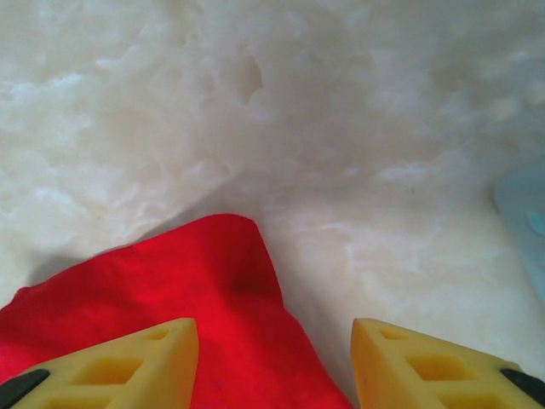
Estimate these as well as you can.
**Question:** Along the gripper's pointing direction, how far is the fingertip plane from the basket located at [524, 214]?
**Answer:** 0.041m

**Question:** How much do I need to move up or down, in my own frame, to center the gripper on the basket located at [524, 214]?
**Answer:** Up by 0.017m

**Question:** Relative to the hand, does the basket located at [524, 214] fall on the left or right?
**Answer:** Right

